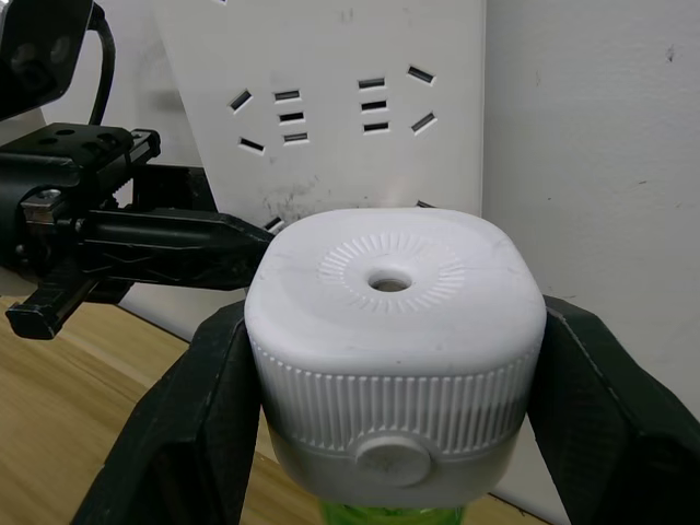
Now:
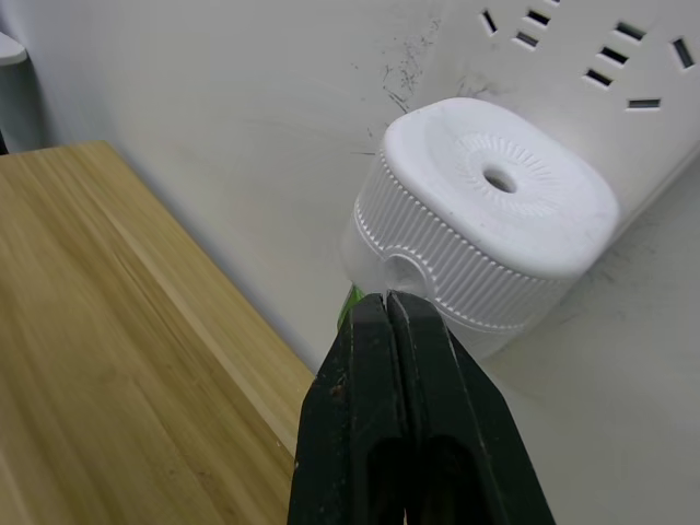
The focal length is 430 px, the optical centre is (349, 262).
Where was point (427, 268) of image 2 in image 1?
moved
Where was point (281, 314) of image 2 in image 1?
hidden
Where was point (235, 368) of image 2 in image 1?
hidden
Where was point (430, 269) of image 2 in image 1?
moved
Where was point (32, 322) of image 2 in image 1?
[23, 448]
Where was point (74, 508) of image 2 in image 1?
out of view
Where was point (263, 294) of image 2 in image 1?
hidden
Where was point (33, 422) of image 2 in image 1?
out of view
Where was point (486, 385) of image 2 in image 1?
on the gripper
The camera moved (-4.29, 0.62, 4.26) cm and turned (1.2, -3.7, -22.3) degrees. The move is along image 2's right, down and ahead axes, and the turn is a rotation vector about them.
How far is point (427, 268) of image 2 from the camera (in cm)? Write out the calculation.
In image 1: it moved, so can't triangulate
Depth ≈ 9.7 cm
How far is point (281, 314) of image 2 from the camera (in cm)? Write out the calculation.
In image 1: hidden, so can't triangulate
Depth ≈ 39.1 cm
